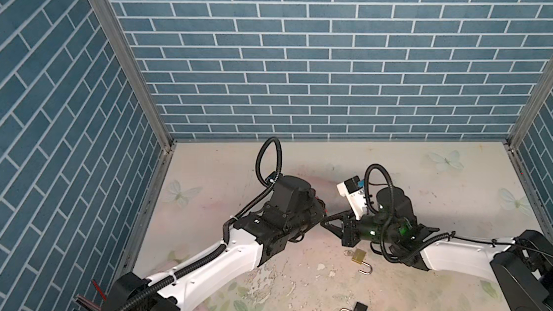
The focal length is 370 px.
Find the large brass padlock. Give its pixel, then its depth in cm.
(358, 256), 96.1 cm
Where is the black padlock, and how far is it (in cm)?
(361, 310), 86.8 cm
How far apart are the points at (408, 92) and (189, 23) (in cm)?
64.9
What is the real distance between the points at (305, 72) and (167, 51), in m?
0.385
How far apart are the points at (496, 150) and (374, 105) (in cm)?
45.3
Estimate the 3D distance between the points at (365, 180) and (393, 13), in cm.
45.8
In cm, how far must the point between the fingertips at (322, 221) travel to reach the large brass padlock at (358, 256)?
16.6
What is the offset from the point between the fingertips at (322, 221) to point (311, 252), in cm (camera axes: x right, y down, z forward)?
-3.2, 9.6, 10.7
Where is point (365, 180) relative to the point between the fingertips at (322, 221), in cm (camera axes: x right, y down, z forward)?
9.2, -10.0, -9.0
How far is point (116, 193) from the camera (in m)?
0.986
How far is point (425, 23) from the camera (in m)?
0.952
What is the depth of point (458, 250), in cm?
60.5
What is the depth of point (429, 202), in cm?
108.3
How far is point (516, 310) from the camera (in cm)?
51.2
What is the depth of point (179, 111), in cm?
118.0
